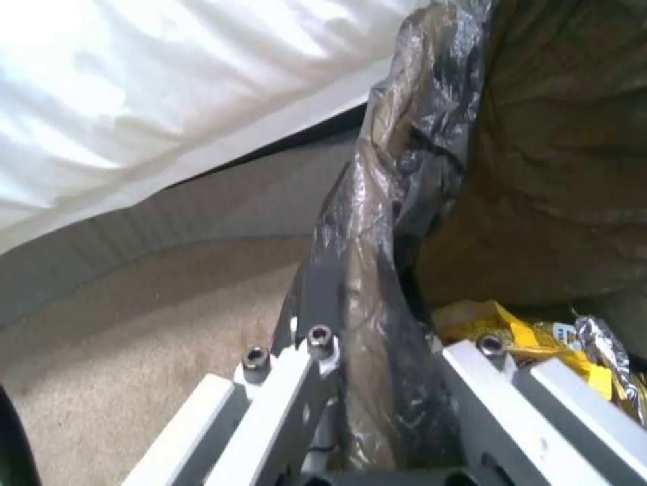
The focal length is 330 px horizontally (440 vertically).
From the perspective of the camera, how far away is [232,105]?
373 millimetres

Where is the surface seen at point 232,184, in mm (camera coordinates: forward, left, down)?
(555, 151, -74)

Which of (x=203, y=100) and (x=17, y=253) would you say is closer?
(x=203, y=100)

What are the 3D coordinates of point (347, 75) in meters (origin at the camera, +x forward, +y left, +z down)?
(0.381, -0.029, -0.144)

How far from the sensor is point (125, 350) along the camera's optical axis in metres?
0.620

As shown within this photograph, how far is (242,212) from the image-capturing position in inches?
23.83

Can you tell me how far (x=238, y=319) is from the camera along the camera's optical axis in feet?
2.024

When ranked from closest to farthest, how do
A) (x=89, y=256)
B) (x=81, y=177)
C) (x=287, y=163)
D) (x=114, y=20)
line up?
1. (x=114, y=20)
2. (x=81, y=177)
3. (x=287, y=163)
4. (x=89, y=256)

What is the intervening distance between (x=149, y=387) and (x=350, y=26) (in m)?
0.542

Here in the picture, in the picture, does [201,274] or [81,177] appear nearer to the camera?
[81,177]

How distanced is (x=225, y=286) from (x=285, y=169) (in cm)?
24.0

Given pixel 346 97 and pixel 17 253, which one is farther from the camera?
pixel 17 253

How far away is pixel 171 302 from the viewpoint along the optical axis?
0.659 metres

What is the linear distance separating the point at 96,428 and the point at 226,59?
51.8 centimetres

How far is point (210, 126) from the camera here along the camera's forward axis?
0.383m

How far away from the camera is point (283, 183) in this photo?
0.551 metres

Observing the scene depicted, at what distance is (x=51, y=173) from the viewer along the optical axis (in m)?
0.380

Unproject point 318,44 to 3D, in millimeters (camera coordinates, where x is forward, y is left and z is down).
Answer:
(350, 4, -158)

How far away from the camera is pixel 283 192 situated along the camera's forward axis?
1.849 ft

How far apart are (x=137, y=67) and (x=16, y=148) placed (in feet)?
0.521

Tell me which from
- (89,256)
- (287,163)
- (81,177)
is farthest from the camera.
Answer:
(89,256)

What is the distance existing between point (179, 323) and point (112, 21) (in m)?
0.429

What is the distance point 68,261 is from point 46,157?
0.376 meters
